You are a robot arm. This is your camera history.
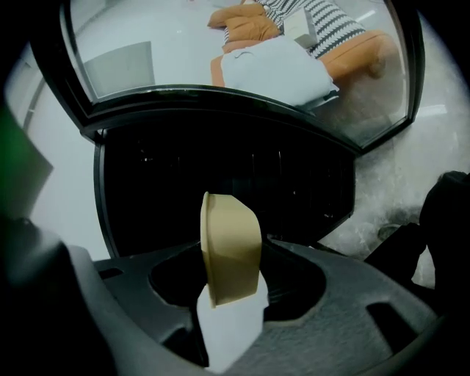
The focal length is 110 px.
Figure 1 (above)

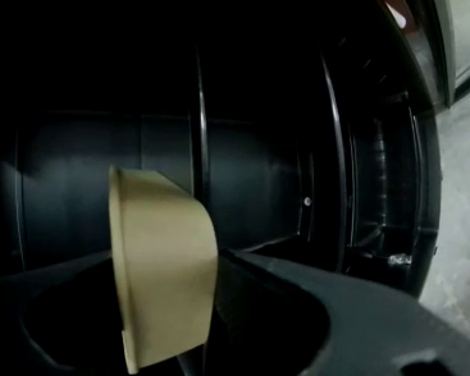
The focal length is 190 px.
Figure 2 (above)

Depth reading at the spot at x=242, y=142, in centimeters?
Around 40.0 cm.
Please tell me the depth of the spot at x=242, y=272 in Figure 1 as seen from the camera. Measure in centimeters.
Around 7.8 cm.
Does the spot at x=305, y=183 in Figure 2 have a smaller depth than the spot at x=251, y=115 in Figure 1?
Nope.
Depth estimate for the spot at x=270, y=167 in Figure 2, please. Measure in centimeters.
Around 45.0 cm.
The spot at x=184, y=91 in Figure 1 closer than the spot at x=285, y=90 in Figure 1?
Yep.
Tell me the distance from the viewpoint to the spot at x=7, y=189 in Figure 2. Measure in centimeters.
Around 16.0 cm.
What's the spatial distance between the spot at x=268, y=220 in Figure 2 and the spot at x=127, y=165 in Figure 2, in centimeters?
Around 32.7 cm.
